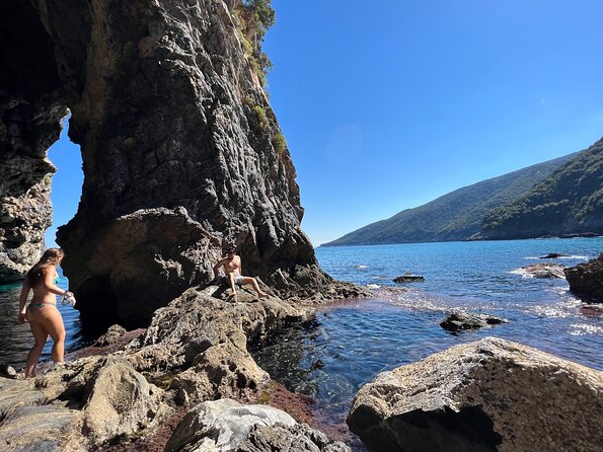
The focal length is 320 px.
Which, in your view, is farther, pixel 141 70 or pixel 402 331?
pixel 141 70

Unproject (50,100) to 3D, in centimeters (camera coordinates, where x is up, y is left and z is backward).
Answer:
(956, 1925, -2370)

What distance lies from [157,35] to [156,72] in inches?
80.9

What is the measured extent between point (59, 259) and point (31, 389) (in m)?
2.43

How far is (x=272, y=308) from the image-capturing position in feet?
43.0

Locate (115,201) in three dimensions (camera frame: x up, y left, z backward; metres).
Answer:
(1.26, 9.52, -15.92)

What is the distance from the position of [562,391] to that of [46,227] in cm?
5542

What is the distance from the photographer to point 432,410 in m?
4.29

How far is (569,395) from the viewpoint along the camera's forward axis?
3.74m

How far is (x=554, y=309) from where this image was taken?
17054mm

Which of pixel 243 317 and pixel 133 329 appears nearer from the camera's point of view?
pixel 243 317

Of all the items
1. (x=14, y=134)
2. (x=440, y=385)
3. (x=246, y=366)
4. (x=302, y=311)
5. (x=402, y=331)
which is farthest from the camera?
(x=14, y=134)

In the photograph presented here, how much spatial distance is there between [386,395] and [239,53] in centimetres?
2674

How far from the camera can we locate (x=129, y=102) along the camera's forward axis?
699 inches

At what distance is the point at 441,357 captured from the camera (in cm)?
545

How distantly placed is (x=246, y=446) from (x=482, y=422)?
2.92m

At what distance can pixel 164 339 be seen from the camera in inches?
326

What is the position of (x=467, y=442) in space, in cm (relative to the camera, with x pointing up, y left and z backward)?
(-271, -207, -410)

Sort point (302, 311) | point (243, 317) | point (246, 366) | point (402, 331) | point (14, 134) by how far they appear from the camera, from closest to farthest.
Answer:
point (246, 366) < point (243, 317) < point (402, 331) < point (302, 311) < point (14, 134)

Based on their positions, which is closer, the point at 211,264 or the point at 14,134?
the point at 211,264

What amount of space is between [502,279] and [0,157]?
144 feet

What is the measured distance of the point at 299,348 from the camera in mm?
11223

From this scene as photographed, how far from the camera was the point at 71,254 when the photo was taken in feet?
51.9
